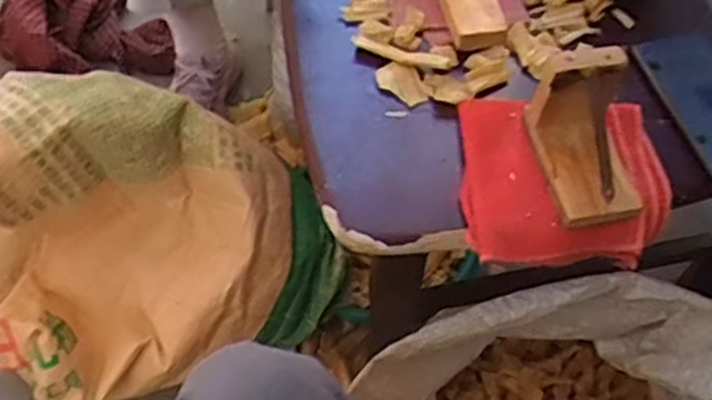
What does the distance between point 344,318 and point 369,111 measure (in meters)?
0.385

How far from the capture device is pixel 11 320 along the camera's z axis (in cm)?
79.5

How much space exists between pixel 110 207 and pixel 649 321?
58.7 centimetres

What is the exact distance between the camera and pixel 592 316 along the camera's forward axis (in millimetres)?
741

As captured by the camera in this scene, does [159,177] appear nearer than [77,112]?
No

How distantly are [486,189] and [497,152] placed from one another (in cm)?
3.6

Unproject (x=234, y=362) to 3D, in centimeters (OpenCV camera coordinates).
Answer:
(-7.5, 10.0, 47.4)

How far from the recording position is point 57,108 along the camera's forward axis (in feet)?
2.342

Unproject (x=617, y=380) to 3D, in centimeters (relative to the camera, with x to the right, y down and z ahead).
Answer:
(29.8, 20.6, 85.4)

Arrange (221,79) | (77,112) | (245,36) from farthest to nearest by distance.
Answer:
(245,36)
(221,79)
(77,112)

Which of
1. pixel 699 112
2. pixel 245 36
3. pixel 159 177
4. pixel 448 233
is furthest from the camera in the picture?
pixel 245 36

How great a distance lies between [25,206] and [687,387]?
0.635 m

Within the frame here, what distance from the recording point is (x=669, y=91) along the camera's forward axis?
65.5 centimetres

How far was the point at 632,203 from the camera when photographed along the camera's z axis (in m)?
0.572

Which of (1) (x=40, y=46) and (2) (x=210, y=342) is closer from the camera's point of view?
(2) (x=210, y=342)

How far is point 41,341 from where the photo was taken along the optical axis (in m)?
0.794

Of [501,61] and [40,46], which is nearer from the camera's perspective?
[501,61]

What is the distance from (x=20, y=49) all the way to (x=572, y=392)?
931 mm

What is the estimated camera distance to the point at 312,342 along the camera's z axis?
3.192 ft

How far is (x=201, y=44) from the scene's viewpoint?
1.085 meters

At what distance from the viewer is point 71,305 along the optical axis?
89.5 cm

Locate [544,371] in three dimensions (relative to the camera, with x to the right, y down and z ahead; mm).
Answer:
(218, 199, 872)

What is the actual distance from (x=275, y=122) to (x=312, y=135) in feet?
1.702
